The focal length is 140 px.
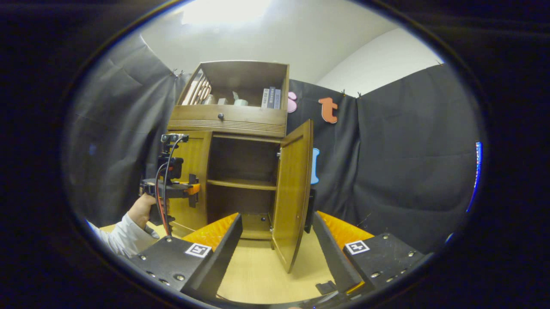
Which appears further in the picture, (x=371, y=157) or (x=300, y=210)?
(x=371, y=157)

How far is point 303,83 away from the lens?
3.762 feet

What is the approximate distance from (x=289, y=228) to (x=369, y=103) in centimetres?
138.3

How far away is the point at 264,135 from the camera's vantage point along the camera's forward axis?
0.583 m

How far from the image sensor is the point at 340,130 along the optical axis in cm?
112.5

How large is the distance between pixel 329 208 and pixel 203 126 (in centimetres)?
114.6

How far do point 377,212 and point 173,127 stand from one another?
1438 millimetres

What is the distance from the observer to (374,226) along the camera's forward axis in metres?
0.732

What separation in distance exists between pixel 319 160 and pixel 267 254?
0.849m

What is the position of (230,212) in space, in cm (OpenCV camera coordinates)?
(-32.8, 44.3, 87.4)

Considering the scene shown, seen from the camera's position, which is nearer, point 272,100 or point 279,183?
point 279,183

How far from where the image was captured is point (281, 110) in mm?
613

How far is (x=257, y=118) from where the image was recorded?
0.583 meters

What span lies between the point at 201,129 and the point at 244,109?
21.9cm

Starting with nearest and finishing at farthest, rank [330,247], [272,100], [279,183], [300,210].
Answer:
[330,247] → [300,210] → [279,183] → [272,100]

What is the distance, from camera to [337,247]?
0.074 meters

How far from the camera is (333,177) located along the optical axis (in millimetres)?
1054

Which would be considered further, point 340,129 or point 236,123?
point 340,129

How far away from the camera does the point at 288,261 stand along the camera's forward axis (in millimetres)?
319

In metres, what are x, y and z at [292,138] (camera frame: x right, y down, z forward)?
(0.054, -0.072, 0.444)

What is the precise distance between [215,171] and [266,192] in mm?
387

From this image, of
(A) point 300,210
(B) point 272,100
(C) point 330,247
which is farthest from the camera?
(B) point 272,100

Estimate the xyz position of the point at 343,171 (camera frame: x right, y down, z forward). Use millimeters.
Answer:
(584, 138, 1076)
